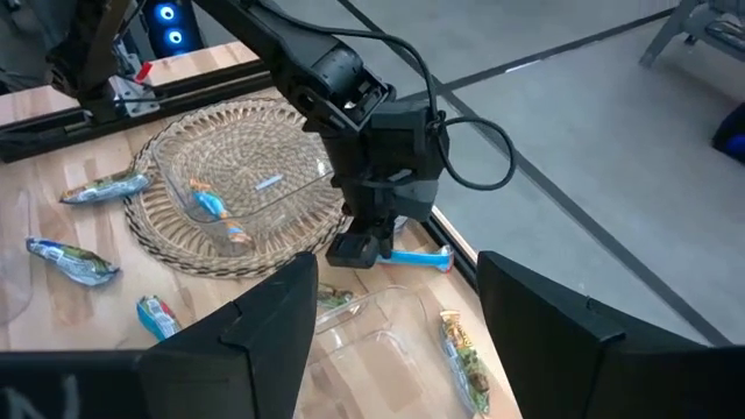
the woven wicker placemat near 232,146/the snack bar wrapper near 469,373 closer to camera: snack bar wrapper
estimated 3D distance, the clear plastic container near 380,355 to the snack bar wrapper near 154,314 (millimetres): 278
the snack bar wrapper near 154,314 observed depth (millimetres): 454
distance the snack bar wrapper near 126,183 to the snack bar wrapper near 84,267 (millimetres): 139
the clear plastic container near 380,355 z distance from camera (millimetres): 472
